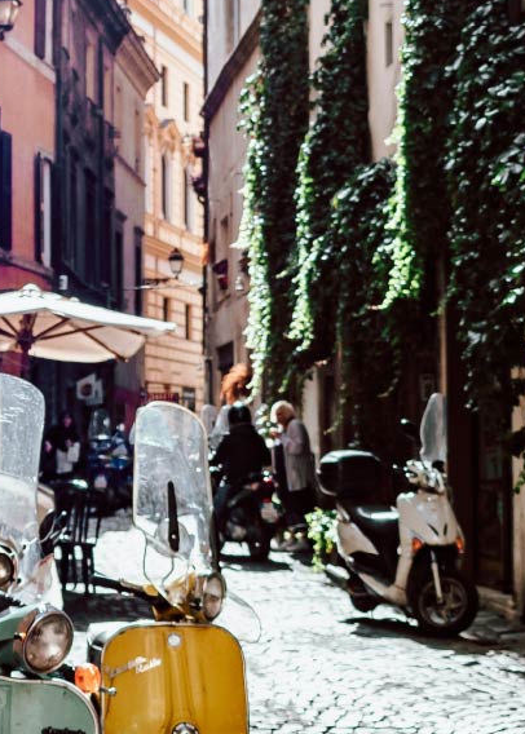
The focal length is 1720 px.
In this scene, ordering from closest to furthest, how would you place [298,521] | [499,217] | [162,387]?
[499,217]
[298,521]
[162,387]

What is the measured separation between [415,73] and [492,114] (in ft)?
7.02

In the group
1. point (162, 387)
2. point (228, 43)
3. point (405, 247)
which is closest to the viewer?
point (405, 247)

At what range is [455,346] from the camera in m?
14.0

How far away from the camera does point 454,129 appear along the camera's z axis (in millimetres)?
11999

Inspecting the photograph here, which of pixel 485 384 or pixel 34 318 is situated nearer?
pixel 485 384

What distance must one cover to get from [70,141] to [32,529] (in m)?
32.5

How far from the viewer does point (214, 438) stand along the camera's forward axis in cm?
1797

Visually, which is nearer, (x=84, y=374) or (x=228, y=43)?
(x=228, y=43)

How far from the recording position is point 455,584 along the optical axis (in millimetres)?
11639

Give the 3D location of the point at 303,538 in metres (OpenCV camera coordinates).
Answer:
(0.44, 1.87, 18.71)

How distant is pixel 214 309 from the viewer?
1189 inches

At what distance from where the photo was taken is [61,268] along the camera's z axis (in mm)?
35055

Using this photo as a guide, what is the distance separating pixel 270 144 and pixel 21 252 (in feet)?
38.0

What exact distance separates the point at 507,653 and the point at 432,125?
429 cm

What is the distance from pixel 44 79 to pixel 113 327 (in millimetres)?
19121

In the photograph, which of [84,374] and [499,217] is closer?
[499,217]

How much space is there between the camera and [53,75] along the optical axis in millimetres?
34806

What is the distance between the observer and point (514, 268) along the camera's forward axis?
418 inches

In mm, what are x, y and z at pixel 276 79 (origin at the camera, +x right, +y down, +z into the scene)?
(163, -3522, 21126)

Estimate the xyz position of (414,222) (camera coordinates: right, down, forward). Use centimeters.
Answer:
(117, -111, 1327)

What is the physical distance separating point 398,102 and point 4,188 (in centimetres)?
1620

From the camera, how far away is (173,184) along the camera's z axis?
5580 centimetres
